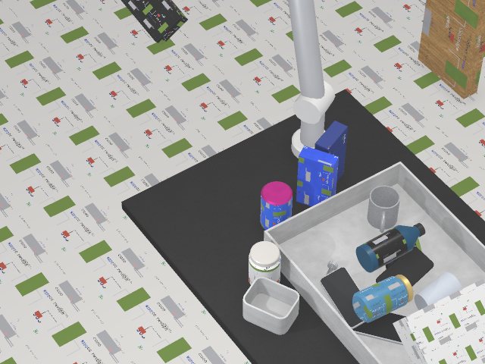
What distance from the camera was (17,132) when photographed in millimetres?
4338

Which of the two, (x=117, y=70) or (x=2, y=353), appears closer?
(x=2, y=353)

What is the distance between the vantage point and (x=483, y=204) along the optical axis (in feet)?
13.619

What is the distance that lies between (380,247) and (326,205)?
0.681ft

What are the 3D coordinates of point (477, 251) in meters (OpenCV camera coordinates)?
(0.545, 0.161, 3.178)

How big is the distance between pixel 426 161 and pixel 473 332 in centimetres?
136.7

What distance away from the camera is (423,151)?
429.5 centimetres

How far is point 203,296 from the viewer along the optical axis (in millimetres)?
3141

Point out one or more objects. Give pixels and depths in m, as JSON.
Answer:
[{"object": "bottle", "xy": [388, 246], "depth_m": 3.105}, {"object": "phone", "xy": [408, 267], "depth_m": 3.145}]

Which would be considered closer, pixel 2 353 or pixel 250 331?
pixel 250 331

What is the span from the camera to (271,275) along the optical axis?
3.107 m

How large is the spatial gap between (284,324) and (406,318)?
292mm

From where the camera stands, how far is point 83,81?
449.2 cm

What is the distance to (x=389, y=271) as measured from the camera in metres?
3.129

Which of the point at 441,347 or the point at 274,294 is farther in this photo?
the point at 274,294

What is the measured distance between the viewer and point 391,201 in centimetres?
328.9

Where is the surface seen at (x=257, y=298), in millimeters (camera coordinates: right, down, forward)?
(34, 266, 3134)

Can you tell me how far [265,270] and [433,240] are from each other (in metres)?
0.437
